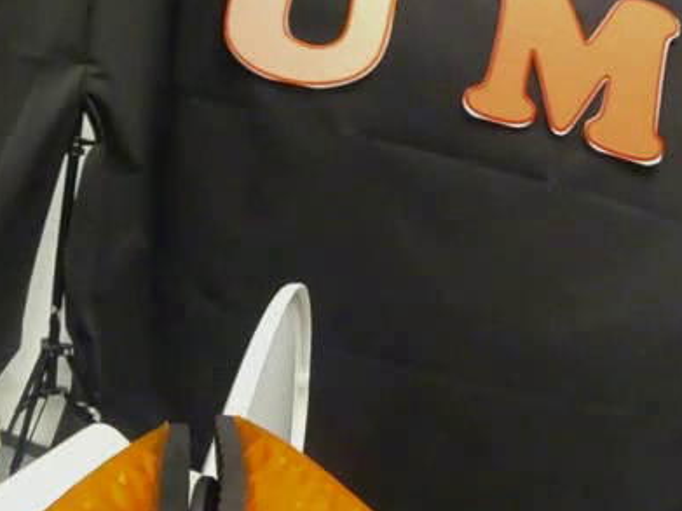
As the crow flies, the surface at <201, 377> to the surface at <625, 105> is 1.09 m.
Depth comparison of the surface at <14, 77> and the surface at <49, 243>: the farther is the surface at <49, 243>.
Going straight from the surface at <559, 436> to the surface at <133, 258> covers 1.06 m.
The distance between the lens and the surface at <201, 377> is 1.24 m.
